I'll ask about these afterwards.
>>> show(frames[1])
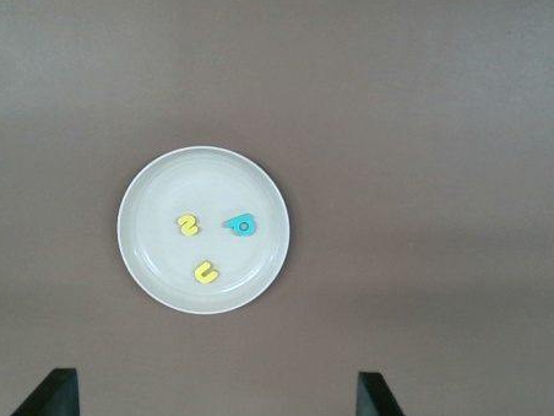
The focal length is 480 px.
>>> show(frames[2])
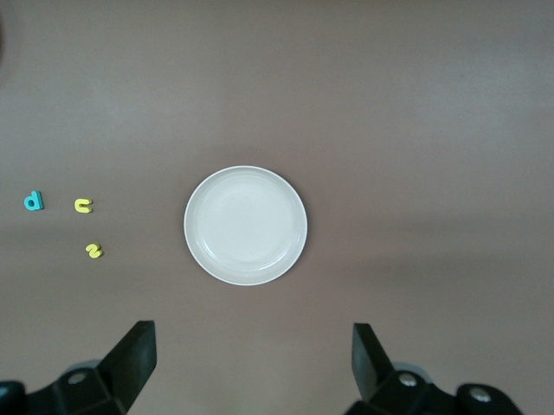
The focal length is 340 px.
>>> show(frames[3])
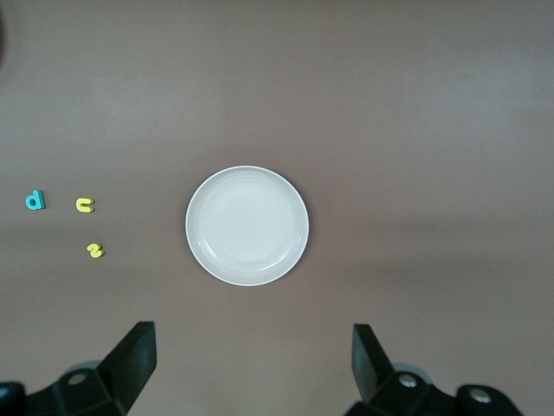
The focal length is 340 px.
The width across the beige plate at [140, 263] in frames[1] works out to twenty centimetres.
